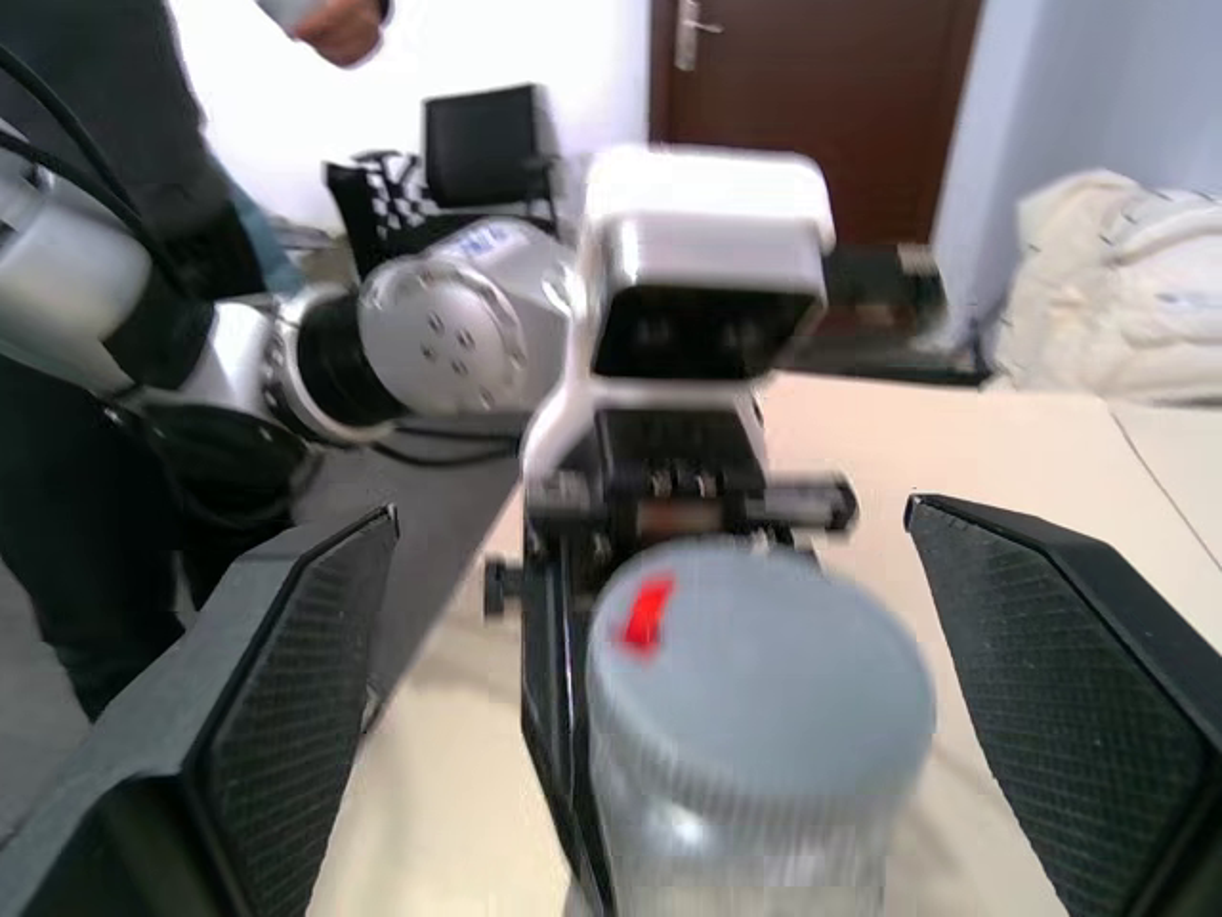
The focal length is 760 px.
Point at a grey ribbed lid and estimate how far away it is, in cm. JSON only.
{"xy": [783, 688], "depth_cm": 9.5}
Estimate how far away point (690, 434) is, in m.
0.172
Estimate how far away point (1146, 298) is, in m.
0.946
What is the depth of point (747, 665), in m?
0.096
